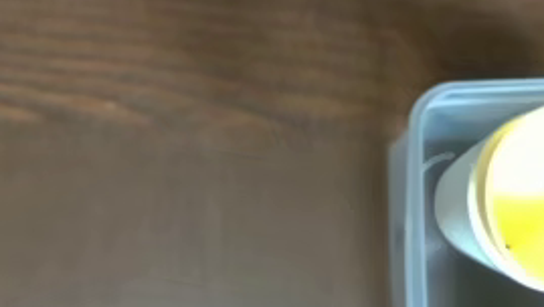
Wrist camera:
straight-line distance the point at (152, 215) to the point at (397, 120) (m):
0.149
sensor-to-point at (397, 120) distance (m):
0.379
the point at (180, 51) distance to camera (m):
0.378
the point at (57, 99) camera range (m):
0.372
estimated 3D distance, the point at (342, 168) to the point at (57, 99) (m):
0.166
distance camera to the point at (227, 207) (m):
0.368
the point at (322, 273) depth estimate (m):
0.366
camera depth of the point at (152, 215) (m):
0.366
